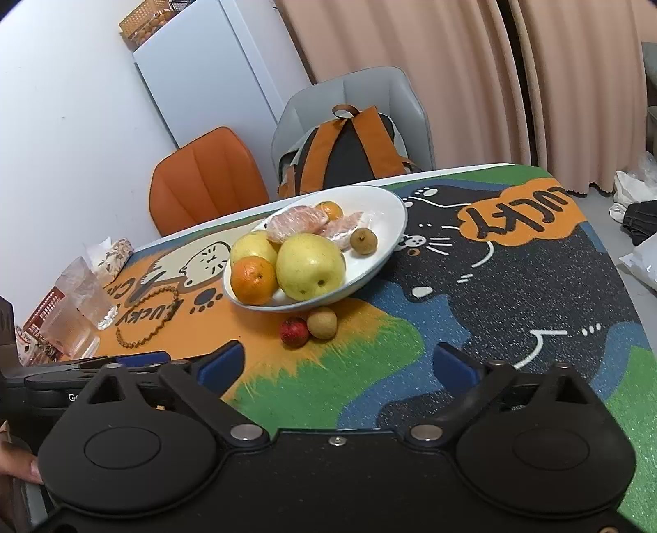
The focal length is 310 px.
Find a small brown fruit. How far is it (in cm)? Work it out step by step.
Position in the image: (364, 241)
Edge pixels: (350, 241), (377, 241)
Span in pixels = 377 − 350 = 27 px
Actual span ≈ 2.7 cm
Depth = focal length × actual span ÷ span in pixels = 310 × 2.7 ÷ 27 = 31.0 cm
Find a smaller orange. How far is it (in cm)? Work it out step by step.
Position in the image: (254, 283)
Edge pixels: (248, 256), (258, 304)
Span in pixels = √((258 − 248)² + (304 − 256)²) = 49 px
Actual span ≈ 4.2 cm
Depth = focal length × actual span ÷ span in pixels = 310 × 4.2 ÷ 49 = 26.6 cm
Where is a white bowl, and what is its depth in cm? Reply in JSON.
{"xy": [384, 204], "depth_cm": 32.3}
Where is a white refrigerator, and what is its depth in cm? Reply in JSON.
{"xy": [224, 63], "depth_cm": 86.9}
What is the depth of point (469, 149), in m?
1.309
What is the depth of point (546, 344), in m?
0.171
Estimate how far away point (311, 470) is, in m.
0.047
